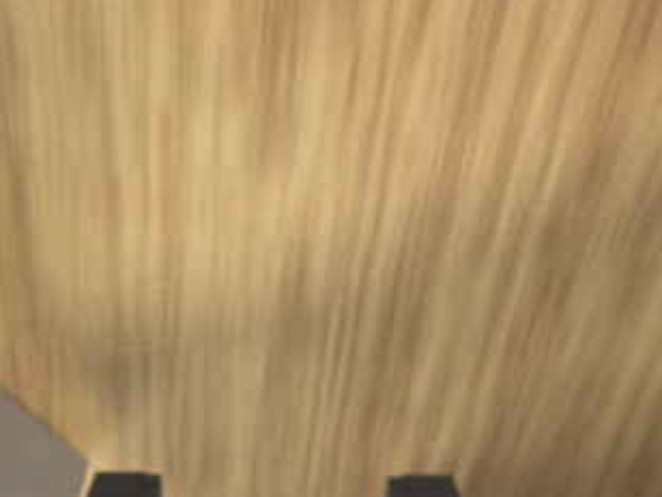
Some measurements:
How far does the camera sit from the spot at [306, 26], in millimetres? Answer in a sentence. The depth of the spot at [306, 26] is 163 millimetres.
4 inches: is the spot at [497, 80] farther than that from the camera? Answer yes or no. yes
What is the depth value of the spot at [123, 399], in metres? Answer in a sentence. The spot at [123, 399] appears at a camera distance of 0.216 metres.
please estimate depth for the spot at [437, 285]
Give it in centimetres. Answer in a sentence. Measured from the camera, the spot at [437, 285] is 20.5 centimetres away.
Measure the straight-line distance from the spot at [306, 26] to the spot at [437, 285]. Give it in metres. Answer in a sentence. The distance from the spot at [306, 26] to the spot at [437, 285] is 0.084 metres.
